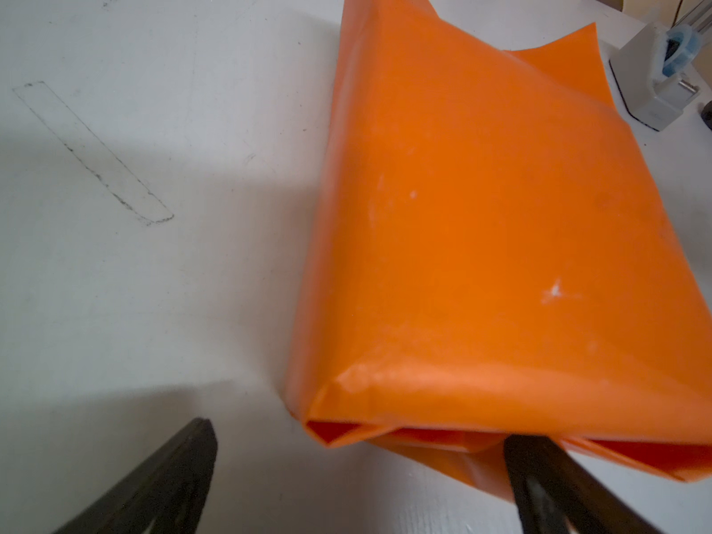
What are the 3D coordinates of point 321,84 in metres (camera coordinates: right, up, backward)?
(-0.022, 0.112, -0.195)

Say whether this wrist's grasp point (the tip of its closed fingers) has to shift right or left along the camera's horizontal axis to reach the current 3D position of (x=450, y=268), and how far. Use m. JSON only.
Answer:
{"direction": "right", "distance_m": 0.025}

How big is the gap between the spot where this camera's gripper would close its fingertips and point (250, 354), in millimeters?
56

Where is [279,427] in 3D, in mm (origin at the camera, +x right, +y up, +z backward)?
(-30, -58, -117)

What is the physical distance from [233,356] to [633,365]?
139 millimetres

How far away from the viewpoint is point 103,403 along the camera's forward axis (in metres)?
0.10

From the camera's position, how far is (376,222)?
8.7 cm

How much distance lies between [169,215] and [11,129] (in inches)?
2.83

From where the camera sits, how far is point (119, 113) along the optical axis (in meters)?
0.15

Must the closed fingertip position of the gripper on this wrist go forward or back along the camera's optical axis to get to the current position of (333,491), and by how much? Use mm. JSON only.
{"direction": "forward", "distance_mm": 19}

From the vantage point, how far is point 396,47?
12.7 cm

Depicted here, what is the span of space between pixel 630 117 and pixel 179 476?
1.619ft

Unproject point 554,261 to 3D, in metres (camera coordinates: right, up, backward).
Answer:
(0.066, 0.002, -0.098)

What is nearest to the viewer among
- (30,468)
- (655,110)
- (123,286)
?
(30,468)

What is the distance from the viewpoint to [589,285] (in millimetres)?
98

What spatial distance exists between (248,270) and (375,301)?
7.8 cm

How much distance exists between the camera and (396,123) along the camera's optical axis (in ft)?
0.35

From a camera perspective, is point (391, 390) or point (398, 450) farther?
point (398, 450)

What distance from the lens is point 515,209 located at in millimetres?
103

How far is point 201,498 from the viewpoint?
0.291 ft

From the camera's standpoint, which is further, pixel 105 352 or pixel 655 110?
pixel 655 110

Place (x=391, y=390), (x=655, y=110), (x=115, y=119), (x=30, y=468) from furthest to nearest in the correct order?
(x=655, y=110)
(x=115, y=119)
(x=30, y=468)
(x=391, y=390)

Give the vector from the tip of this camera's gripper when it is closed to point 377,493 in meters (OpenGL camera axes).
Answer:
(0.006, -0.034, -0.023)

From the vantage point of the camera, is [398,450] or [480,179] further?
[398,450]

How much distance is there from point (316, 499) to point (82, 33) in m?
0.24

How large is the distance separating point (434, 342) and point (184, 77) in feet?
0.61

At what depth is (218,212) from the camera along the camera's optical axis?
0.14m
